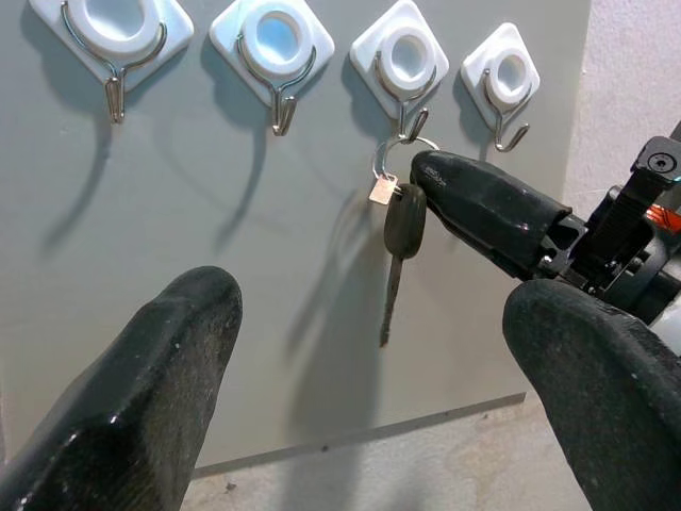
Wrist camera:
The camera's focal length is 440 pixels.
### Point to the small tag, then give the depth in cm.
382,192, 22cm

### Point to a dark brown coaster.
Not found

